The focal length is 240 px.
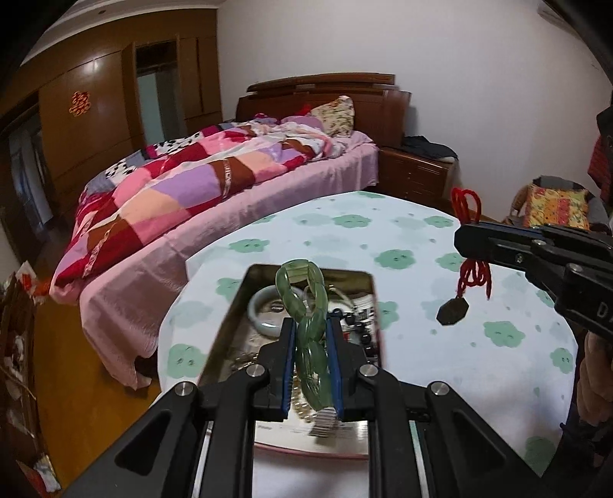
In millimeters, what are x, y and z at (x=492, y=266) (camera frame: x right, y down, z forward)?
(313, 3, 314)

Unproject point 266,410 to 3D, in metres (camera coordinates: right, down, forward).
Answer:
(-0.014, 0.047, 0.064)

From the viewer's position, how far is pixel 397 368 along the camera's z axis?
0.212 meters

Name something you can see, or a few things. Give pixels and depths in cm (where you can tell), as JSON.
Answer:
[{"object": "cushion", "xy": [556, 203]}, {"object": "red cord", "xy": [473, 276]}, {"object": "wooden nightstand", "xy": [418, 172], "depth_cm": 139.0}, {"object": "open metal tin", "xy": [230, 326], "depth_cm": 22.6}, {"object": "pale bangle", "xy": [261, 310]}, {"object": "dark pendant", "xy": [452, 312]}]

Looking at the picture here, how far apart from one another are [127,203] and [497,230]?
0.994 m

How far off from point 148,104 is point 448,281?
4160 millimetres

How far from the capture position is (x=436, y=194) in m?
1.378

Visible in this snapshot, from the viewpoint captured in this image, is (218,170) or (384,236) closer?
(384,236)

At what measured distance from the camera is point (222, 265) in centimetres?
33.2

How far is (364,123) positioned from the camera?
5.086ft

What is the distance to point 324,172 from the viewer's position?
117.8 centimetres

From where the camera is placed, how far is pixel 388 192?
1.621 meters

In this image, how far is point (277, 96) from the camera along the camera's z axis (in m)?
1.955

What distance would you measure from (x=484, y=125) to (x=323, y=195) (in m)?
1.379

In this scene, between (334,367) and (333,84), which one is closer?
(334,367)

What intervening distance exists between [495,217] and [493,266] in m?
1.688

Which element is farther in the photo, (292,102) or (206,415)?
(292,102)

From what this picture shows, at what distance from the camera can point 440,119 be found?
1.350 meters
